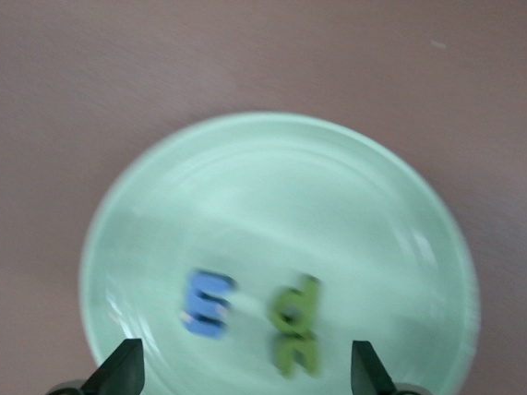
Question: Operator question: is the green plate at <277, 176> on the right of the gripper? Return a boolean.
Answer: True

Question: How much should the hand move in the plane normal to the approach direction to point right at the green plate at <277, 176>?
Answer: Move the gripper 1.4cm to the right and 8.5cm up.

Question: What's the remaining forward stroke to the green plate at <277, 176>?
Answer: It's 3.2cm.

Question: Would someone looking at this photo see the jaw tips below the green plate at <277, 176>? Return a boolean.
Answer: True.

